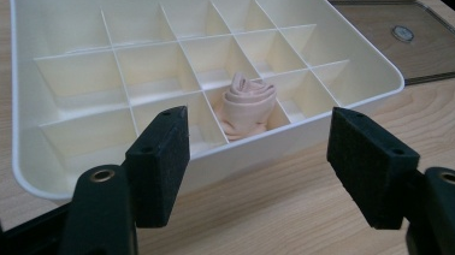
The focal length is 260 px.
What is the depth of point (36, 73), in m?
0.195
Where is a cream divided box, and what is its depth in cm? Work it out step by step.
Position in the image: (22, 43)
Edge pixels: (12, 88), (403, 83)
Span in pixels = √((403 - 12)² + (88 - 83)²) = 391 px
True span ≈ 29.1 cm
Distance from the camera = focal length × true span / span in pixels = 260 × 29.1 / 391 = 19.4 cm
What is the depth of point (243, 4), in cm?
32.0
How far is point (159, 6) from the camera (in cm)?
27.4
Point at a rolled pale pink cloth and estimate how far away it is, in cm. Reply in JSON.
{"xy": [248, 104], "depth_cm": 19.8}
